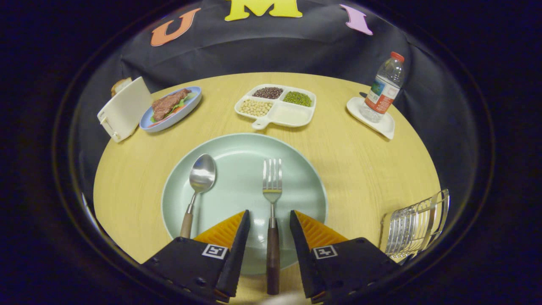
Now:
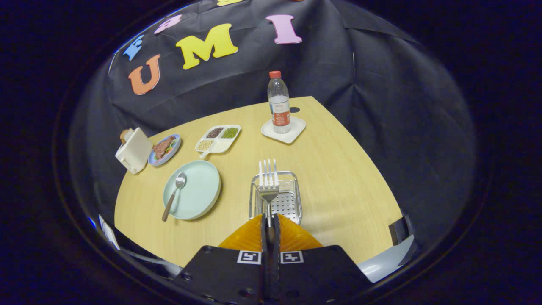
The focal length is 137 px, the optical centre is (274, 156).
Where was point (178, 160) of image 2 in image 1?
[195, 125]
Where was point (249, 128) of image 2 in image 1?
[322, 100]
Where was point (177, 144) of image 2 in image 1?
[194, 101]
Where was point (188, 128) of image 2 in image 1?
[212, 84]
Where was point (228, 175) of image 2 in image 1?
[321, 175]
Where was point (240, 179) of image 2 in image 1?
[346, 187]
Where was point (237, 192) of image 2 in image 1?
[347, 212]
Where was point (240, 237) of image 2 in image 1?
on the gripper
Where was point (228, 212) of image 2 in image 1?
hidden
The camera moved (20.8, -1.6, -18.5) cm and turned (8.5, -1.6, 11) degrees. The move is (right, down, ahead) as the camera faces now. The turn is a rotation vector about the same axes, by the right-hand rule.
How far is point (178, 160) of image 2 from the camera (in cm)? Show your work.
Same point in image 1: (195, 125)
Lens distortion: too large to triangulate
Depth by eye ≈ 43.7 cm
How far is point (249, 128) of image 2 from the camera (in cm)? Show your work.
Same point in image 1: (322, 100)
Lens distortion: too large to triangulate
Depth by eye ≈ 52.2 cm
